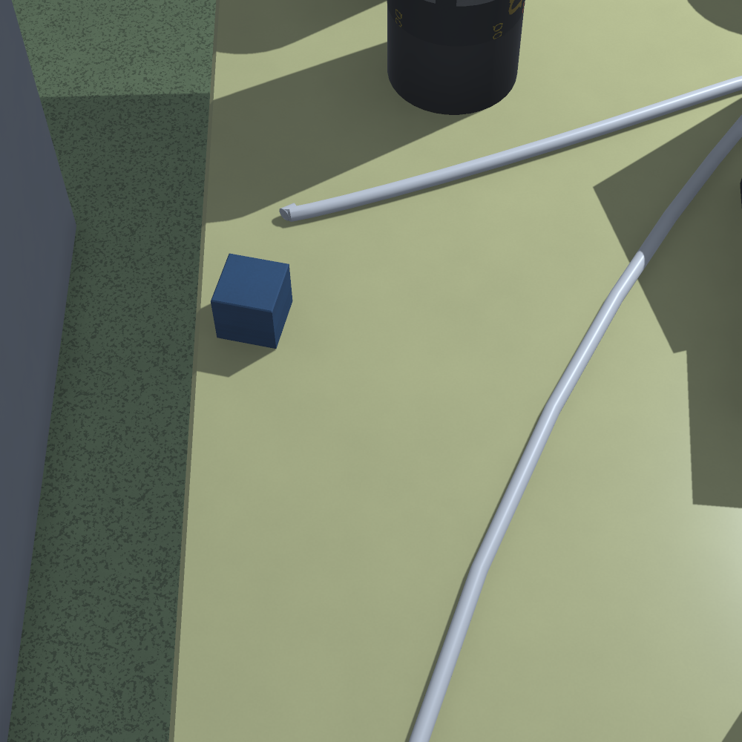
What depth would a depth sensor at the camera report for the surface at (228,261)? Report lengths in inches. about 20.6 inches
is the cube @ (251,300) closer than 10 inches to the camera nope
which is deeper the surface at (482,689) or the surface at (654,358) the surface at (654,358)
Give me the range from the camera to the surface at (624,288). Report lengths in inches. about 21.2 inches
Estimate the distance that separates the surface at (624,288) and the cube @ (251,300). Report lengths in inches. about 5.9 inches
Camera-to-surface at (544,143) range? Report lengths in inches. about 23.0 inches
From the camera, how far is the surface at (385,84)? Report lengths in inches. about 24.2 inches
